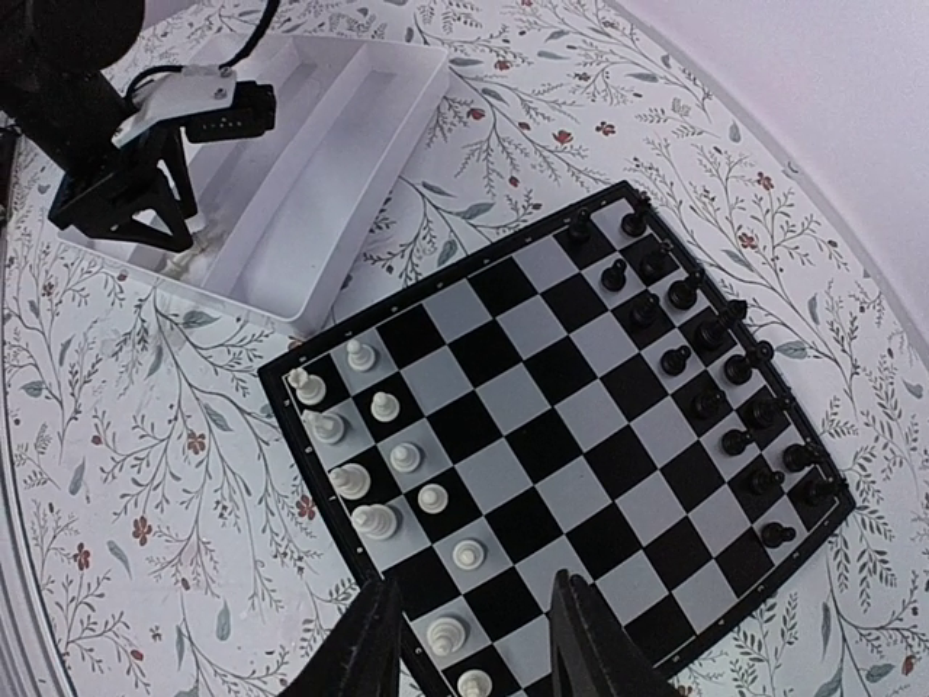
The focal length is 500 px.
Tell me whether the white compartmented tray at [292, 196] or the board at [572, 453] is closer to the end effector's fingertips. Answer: the board
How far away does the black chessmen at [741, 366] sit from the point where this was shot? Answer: 27 centimetres
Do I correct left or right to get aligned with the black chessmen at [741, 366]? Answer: right
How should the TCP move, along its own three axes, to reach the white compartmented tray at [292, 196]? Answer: 13 centimetres left, 4 centimetres up, 30 centimetres forward
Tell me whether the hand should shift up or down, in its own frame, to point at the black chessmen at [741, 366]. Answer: down
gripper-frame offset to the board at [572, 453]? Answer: 6 centimetres right, 8 centimetres down, 15 centimetres forward
